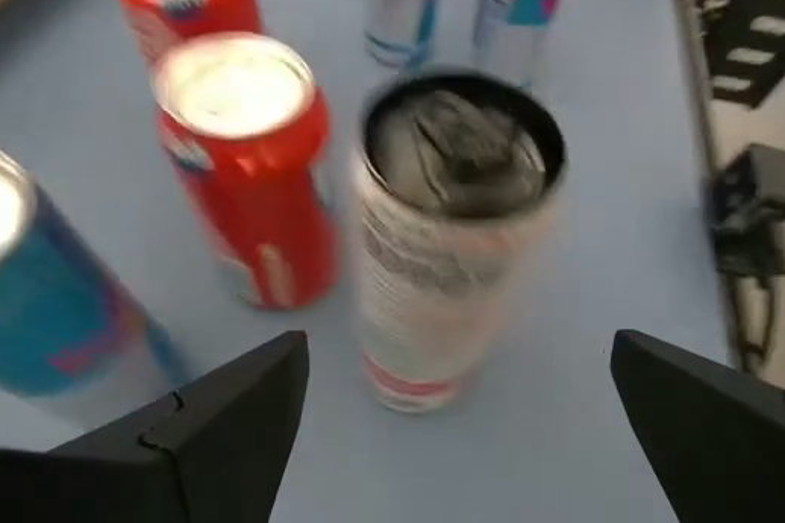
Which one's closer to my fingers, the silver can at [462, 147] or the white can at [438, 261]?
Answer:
the white can
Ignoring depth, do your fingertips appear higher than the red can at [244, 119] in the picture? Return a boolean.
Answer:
false
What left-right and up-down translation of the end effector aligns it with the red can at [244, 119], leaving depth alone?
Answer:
left 69 millimetres, up 46 millimetres
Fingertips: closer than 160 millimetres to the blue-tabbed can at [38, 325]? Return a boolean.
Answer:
true
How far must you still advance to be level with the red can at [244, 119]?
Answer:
about 78 millimetres
